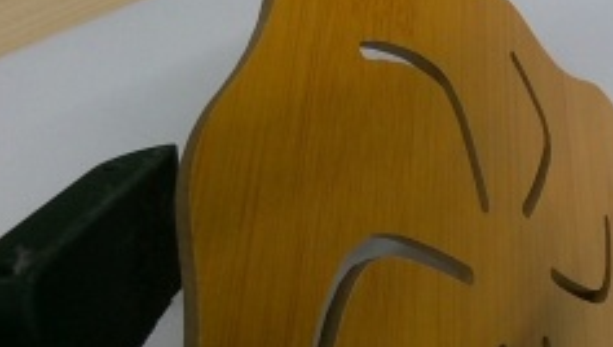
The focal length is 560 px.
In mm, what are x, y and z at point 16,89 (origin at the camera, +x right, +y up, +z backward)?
(-97, 29, -207)

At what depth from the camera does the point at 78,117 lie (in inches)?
7.85

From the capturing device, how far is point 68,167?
192mm

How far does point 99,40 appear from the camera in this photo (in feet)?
0.69

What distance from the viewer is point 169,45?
207 mm

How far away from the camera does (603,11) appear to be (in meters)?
0.19

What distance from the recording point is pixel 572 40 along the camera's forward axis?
0.19 metres

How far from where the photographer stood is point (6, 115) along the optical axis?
0.666 ft

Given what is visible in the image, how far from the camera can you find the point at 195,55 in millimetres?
204

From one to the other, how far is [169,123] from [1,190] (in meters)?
0.05

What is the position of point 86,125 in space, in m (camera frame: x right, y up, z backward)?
(-0.071, 0.016, -0.198)

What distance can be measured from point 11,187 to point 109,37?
60mm

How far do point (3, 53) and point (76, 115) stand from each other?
68mm

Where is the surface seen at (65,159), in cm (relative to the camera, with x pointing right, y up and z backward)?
(-7.5, 0.5, -19.3)

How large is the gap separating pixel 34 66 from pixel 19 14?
55 millimetres

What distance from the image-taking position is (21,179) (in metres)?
0.19
